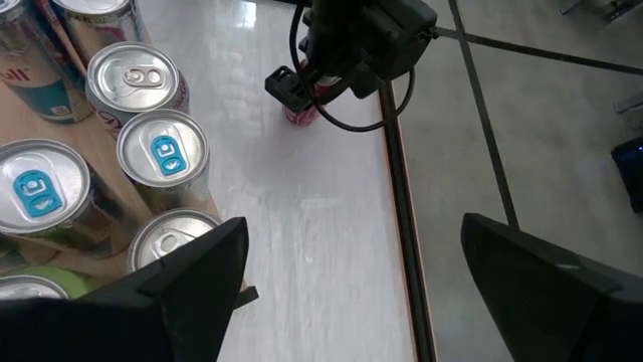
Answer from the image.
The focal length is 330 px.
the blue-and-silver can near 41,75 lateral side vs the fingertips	left
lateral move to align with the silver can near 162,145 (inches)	4.2 to the left
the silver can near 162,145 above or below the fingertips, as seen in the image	above
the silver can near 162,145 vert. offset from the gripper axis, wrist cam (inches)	0.2 up
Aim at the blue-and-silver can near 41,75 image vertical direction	up
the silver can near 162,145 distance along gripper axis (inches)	3.8
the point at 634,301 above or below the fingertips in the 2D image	below
